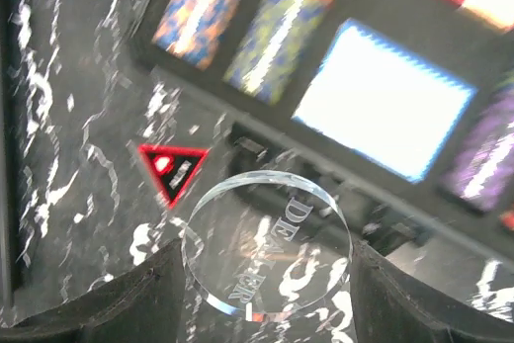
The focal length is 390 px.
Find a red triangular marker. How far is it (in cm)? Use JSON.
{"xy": [174, 165], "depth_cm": 30.9}
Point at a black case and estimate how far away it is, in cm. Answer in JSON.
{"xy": [413, 16], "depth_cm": 23.8}
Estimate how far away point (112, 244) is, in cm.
33.1
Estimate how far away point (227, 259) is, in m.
0.150
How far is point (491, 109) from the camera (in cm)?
23.9
